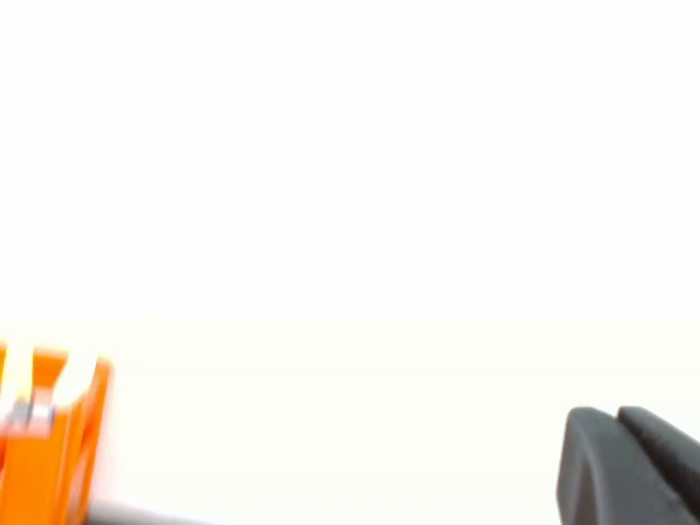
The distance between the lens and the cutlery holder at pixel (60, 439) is 0.449 meters.
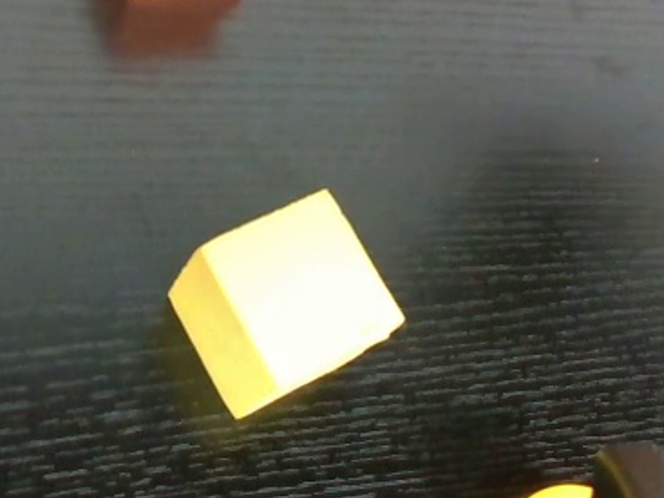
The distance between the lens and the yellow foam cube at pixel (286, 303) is 0.243 meters.
